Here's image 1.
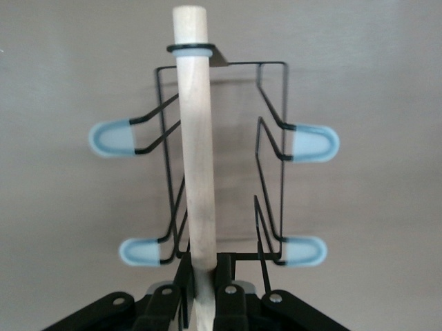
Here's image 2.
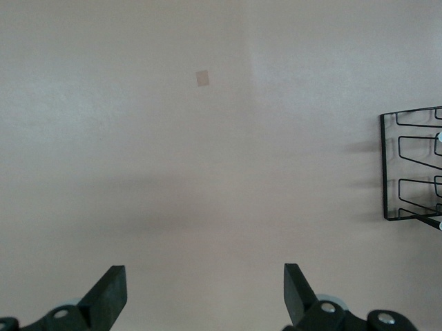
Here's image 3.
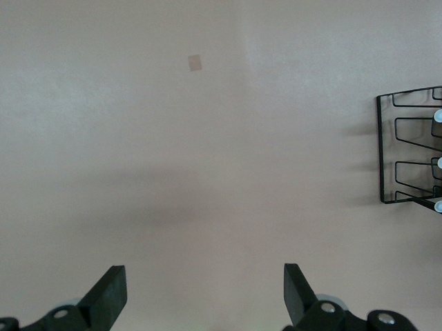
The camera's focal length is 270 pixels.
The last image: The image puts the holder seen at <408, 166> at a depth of 55.2 cm.
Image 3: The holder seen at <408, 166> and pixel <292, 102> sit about 27.7 cm from each other.
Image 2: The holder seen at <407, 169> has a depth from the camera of 55.3 cm.
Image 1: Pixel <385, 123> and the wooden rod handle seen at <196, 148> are 33.3 cm apart.
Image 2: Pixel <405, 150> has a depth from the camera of 54.8 cm.
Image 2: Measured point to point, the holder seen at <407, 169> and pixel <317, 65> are 28.7 cm apart.
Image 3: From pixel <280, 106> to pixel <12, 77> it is 55.7 cm.
